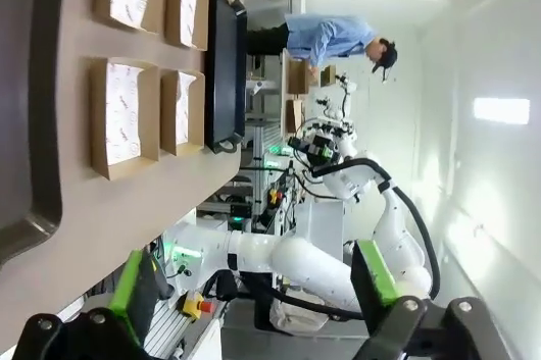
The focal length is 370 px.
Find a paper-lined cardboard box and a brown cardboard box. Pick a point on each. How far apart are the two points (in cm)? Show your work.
Paper-lined cardboard box: pixel (125, 108), depth ≈ 49.0 cm
Brown cardboard box: pixel (150, 75), depth ≈ 51.9 cm
Offset in the image plane ≈ 5.7 cm
Depth offset = 51.9 - 49.0 = 2.9 cm
Total distance = sqrt(offset in the image plane^2 + depth offset^2) = sqrt(5.7^2 + 2.9^2) = 6.4 cm
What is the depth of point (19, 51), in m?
0.285
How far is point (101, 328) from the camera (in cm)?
8.3
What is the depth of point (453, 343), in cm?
8.3
